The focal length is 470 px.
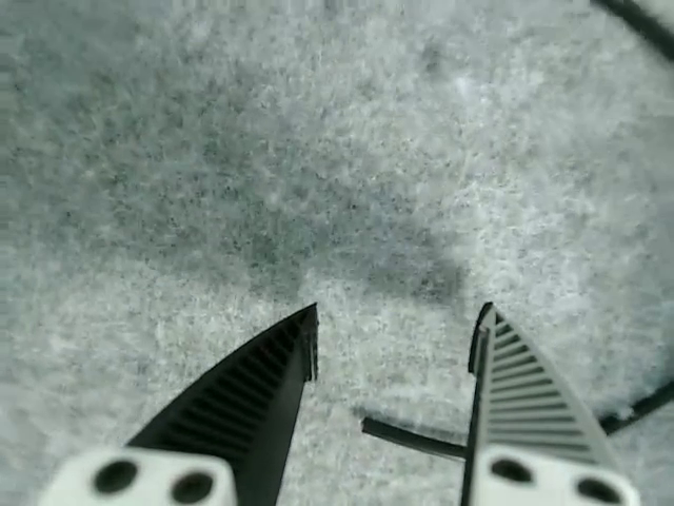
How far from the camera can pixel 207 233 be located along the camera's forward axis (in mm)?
126

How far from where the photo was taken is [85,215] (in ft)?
0.411

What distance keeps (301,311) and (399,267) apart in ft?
0.094

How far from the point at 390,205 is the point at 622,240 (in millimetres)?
61

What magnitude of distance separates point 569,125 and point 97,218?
0.122 meters

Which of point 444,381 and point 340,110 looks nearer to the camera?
point 340,110

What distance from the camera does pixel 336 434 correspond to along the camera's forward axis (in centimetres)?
14.3

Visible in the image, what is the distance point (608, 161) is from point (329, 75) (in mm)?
72

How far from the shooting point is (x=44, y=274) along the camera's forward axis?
5.13 inches

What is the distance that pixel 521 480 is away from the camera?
0.242 feet

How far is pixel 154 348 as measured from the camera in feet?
0.446

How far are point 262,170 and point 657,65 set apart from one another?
98 mm

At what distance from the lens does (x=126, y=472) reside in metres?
0.073

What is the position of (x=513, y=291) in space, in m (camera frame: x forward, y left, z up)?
(0.129, -0.048, -0.010)

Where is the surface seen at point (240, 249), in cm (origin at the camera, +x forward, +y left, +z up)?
(12.7, 2.6, 0.1)

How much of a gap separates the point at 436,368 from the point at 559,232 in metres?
0.050

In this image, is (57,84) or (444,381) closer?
(57,84)

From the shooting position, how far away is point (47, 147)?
12.1 centimetres

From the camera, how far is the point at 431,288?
0.423ft

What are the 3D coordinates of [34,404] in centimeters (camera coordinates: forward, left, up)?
(14.2, 9.0, -4.5)
